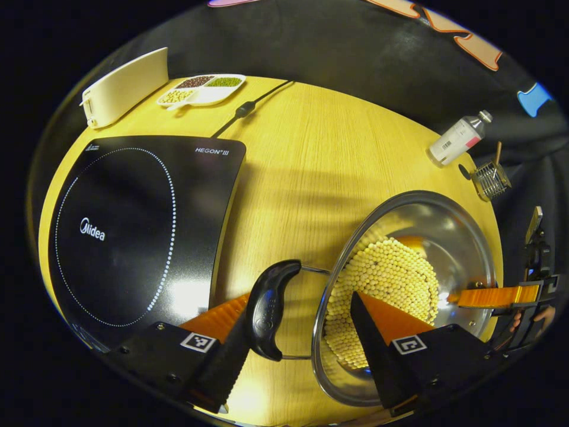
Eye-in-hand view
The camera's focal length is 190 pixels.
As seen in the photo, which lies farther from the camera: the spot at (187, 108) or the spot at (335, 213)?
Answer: The spot at (187, 108)
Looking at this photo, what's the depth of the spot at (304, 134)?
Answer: Roughly 10.4 inches
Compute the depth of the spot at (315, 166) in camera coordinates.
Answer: Roughly 9.4 inches
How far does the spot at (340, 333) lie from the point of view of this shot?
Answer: Roughly 5.6 inches
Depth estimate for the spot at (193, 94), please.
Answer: Roughly 10.1 inches
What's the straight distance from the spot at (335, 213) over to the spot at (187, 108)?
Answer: Roughly 12.7 inches
